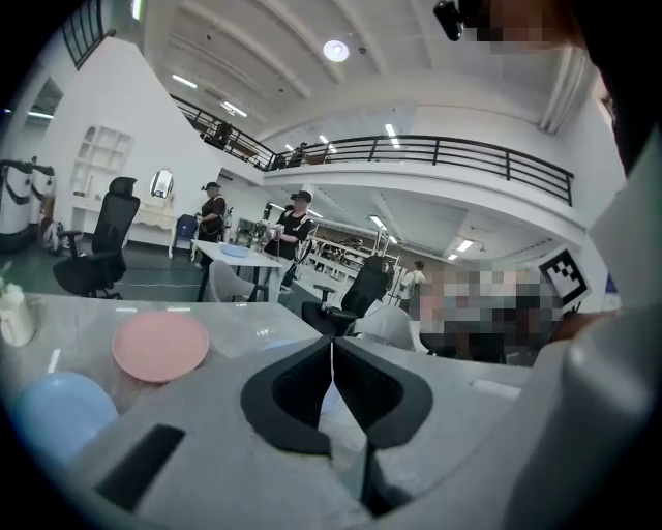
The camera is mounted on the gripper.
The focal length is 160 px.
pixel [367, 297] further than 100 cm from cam yes
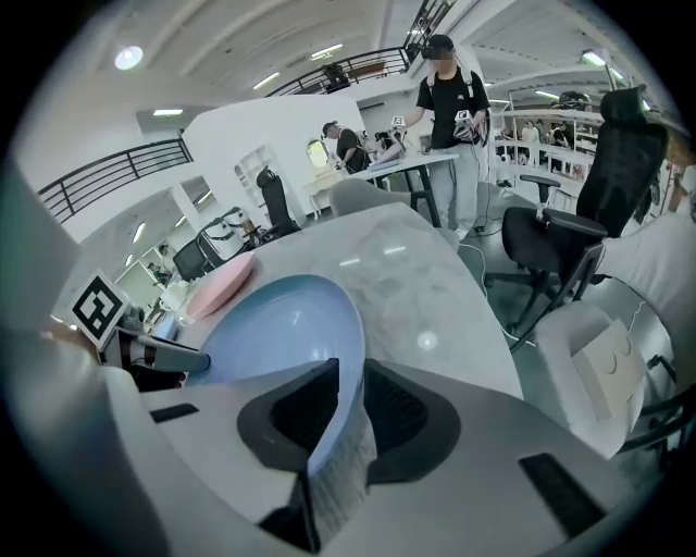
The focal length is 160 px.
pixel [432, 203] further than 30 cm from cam yes
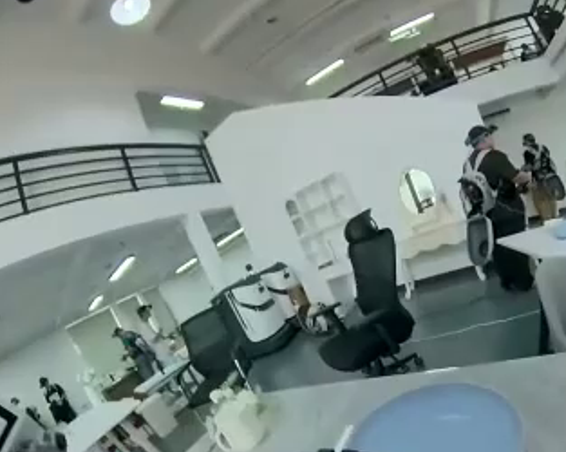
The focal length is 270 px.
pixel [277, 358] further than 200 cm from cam yes
